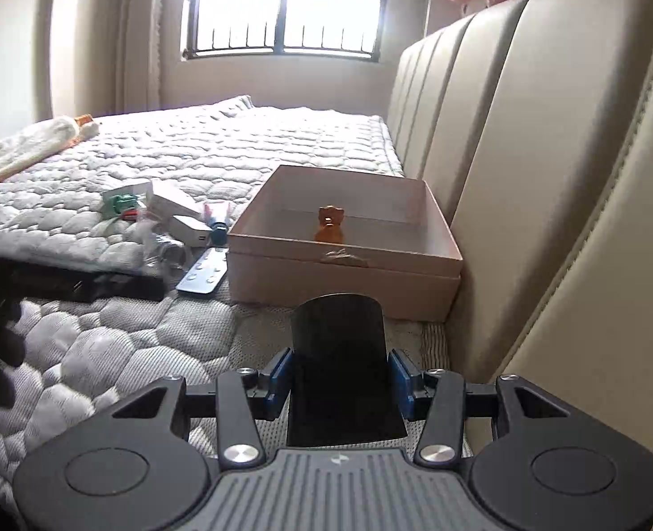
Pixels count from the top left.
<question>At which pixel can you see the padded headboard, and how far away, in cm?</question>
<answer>column 536, row 199, 16.8cm</answer>
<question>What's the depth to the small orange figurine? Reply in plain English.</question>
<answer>In camera coordinates, the small orange figurine has a depth of 39.5cm.</answer>
